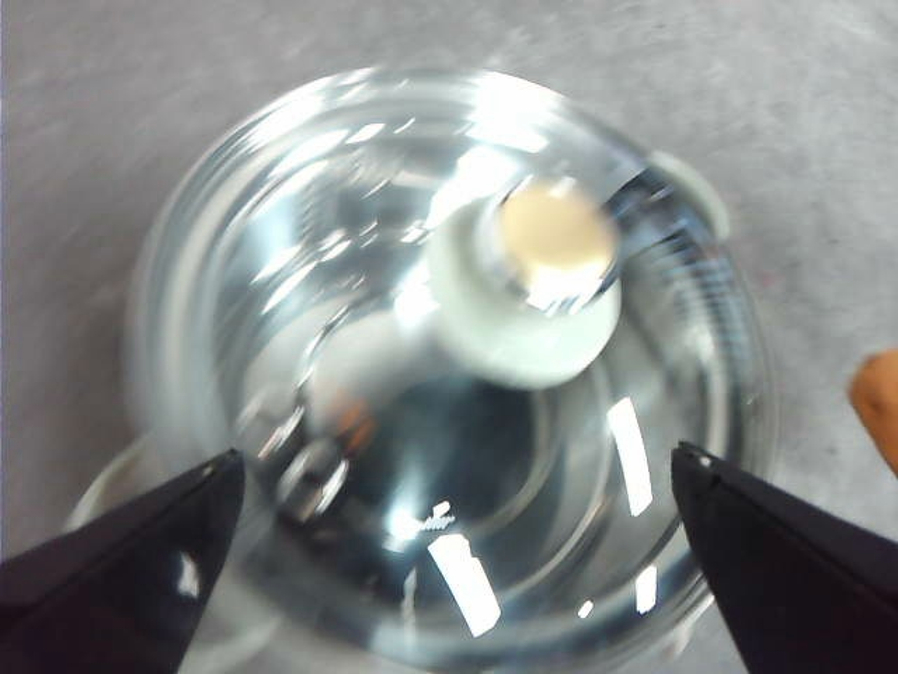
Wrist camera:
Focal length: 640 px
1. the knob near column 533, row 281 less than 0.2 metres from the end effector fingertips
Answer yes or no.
yes
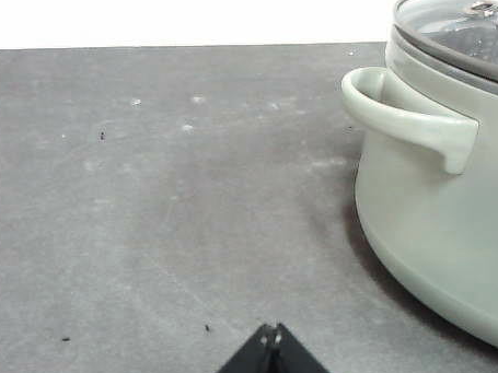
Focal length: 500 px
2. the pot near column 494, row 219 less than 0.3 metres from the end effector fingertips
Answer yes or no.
yes
